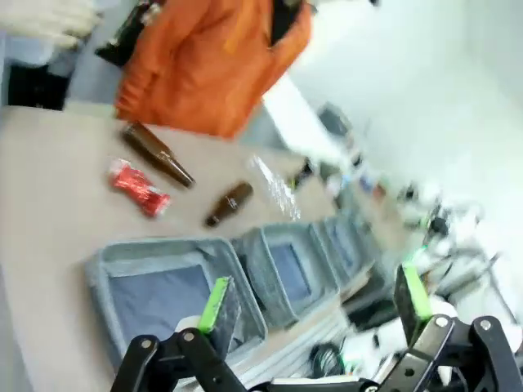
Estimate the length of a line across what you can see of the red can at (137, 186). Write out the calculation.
Real span ≈ 5.1 cm
Edges: (129, 197), (146, 176)
Apparent span = √((146 − 129)² + (197 − 176)²) = 27 px
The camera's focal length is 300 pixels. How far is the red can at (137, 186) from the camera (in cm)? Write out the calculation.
Depth = focal length × real span / apparent span = 300 × 5.1 / 27 = 56.7 cm
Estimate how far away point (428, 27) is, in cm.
213.9
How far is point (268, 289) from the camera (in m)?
0.583
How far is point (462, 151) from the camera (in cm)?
267.3
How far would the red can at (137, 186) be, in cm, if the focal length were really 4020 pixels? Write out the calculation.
Depth = focal length × real span / apparent span = 4020 × 5.1 / 27 = 759.3 cm
